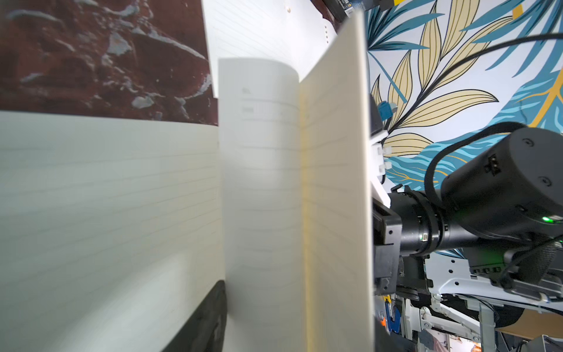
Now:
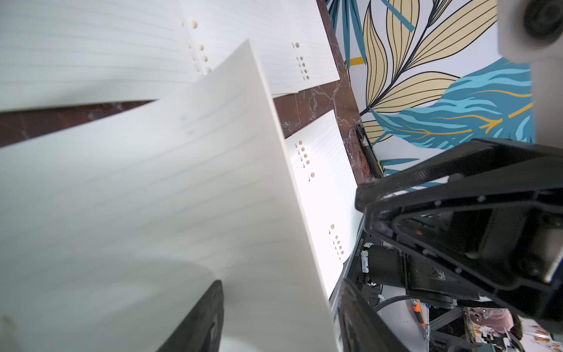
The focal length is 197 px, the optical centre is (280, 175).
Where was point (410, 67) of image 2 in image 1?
[400, 127]
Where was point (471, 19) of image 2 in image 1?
[444, 105]
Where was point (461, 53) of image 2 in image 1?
[436, 126]
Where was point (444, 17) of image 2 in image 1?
[427, 99]
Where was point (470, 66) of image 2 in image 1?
[441, 136]
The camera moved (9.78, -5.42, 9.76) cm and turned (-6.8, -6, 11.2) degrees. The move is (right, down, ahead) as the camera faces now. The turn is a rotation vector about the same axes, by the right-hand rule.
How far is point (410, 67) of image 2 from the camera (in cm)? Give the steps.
Match in image 1: (400, 127)
Lens distortion: small, but non-square pixels can throw off triangulation
Depth ≈ 46.4 cm
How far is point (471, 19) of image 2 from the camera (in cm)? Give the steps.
Match in image 1: (444, 105)
Lens distortion: small, but non-square pixels can throw off triangulation
Depth ≈ 38.0 cm
